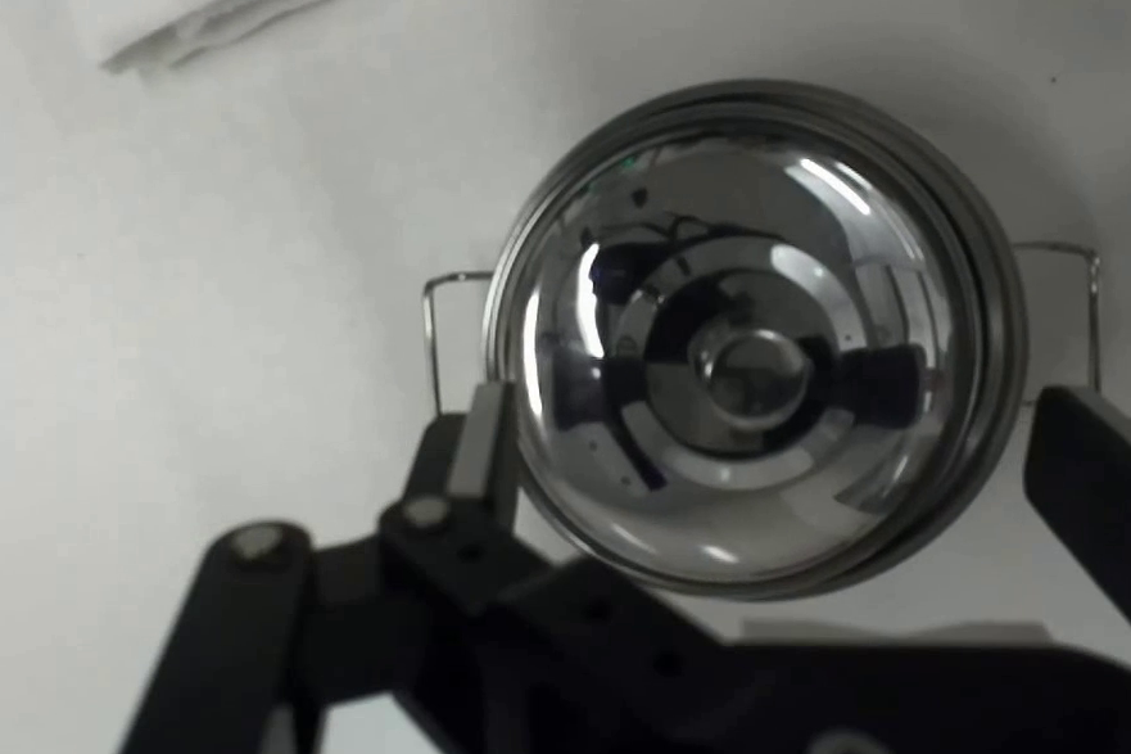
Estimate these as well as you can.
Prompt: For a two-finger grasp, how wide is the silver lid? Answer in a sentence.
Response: The silver lid measures 3.8 inches across.

